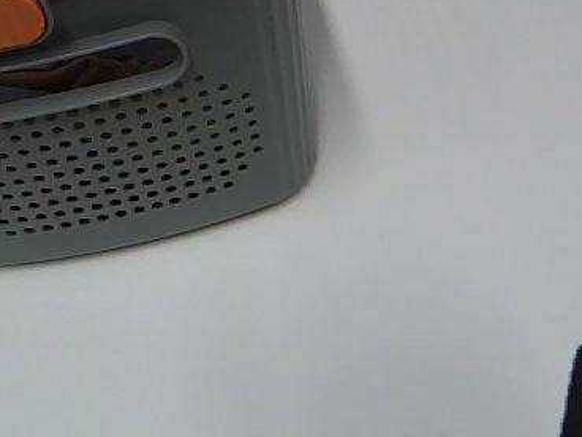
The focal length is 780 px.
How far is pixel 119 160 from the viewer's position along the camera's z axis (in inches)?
15.53

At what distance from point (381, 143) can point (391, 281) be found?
103 millimetres

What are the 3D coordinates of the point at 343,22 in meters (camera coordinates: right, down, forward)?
(0.039, -0.143, 0.568)

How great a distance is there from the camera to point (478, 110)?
49.8cm

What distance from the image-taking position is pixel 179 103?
373mm

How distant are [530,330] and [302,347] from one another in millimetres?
115

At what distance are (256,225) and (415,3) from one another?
224 millimetres

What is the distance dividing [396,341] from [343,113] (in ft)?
0.559

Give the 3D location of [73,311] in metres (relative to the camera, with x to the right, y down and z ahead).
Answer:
(-0.123, 0.052, 0.440)

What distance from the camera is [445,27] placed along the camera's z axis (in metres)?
0.551

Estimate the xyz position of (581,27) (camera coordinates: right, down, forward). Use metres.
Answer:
(0.197, -0.130, 0.535)

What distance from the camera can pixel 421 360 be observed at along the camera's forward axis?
0.396 meters

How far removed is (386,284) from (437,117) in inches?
5.10

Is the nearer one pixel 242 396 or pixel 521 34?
pixel 242 396

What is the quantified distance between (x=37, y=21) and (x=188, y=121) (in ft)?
0.319

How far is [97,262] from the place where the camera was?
45.9 centimetres

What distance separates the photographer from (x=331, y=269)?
436 mm

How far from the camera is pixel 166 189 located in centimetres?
42.1

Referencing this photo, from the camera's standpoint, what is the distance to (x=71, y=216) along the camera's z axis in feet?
1.387

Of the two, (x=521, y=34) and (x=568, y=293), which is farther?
(x=521, y=34)
